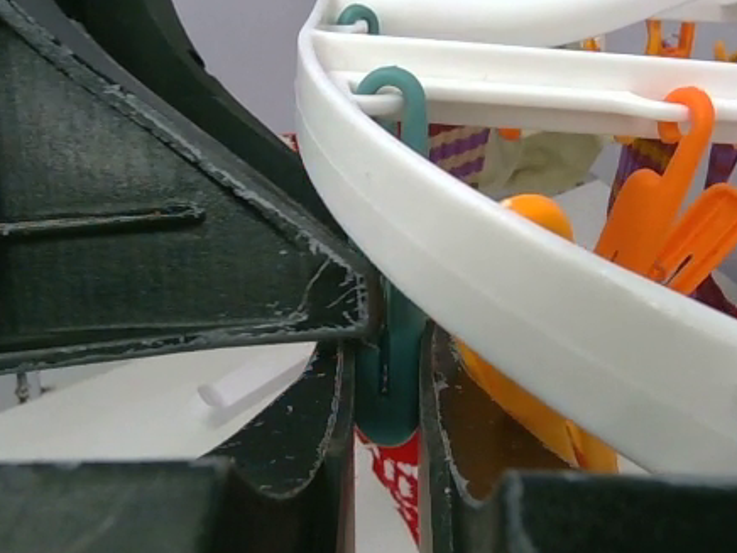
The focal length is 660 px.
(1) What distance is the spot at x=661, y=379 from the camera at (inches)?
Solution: 3.2 inches
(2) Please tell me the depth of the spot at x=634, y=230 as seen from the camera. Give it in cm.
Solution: 14.7 centimetres
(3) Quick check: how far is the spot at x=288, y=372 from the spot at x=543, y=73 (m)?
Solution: 0.487 metres
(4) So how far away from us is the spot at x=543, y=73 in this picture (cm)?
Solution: 13.0 centimetres
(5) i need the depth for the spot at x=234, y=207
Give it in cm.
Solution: 11.8 centimetres
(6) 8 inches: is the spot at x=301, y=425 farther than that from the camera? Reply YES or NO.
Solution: NO
